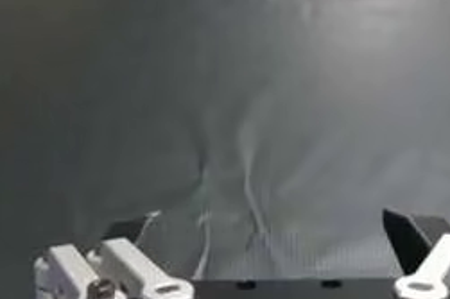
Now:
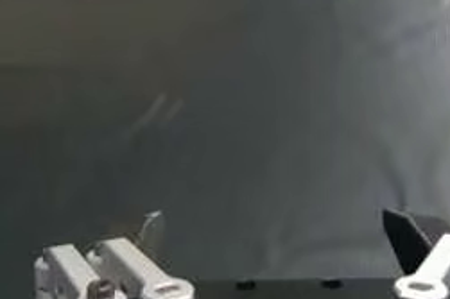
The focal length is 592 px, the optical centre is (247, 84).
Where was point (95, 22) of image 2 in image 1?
out of view
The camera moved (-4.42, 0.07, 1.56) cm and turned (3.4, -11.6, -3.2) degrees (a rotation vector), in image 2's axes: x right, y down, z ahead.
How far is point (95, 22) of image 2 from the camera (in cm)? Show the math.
Match in image 1: out of view, so can't triangulate
Depth ≈ 59.1 cm
